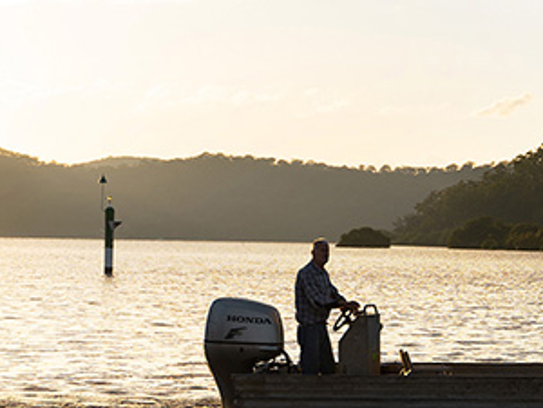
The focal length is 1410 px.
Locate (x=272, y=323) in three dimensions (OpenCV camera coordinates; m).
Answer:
(0.02, 2.00, 23.61)

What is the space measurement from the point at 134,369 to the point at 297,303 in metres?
11.3

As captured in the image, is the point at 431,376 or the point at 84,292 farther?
the point at 84,292

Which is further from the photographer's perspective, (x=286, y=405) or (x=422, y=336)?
(x=422, y=336)

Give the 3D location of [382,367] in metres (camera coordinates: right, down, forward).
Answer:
(1.96, 2.86, 24.71)

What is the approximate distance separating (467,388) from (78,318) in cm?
3266

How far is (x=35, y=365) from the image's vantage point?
3438cm

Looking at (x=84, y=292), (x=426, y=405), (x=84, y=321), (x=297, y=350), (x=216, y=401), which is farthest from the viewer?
(x=84, y=292)

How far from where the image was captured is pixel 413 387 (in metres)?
22.3

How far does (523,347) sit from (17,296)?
35135mm

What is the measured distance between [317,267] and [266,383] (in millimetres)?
2048

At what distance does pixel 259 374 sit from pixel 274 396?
1.39ft

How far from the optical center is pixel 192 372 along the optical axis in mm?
33215

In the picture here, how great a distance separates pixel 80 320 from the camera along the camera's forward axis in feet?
171

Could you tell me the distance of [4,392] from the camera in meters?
28.5

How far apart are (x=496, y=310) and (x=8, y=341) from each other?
25.6 metres

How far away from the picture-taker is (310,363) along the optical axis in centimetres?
2314

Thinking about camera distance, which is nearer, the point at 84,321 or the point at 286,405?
the point at 286,405

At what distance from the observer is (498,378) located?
72.7 ft

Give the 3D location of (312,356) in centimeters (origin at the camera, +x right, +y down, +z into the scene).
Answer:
(67, 248, 2305)

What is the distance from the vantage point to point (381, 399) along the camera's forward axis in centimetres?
2246

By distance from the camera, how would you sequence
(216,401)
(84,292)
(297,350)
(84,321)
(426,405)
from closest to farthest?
(426,405) → (216,401) → (297,350) → (84,321) → (84,292)

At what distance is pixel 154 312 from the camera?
5744cm
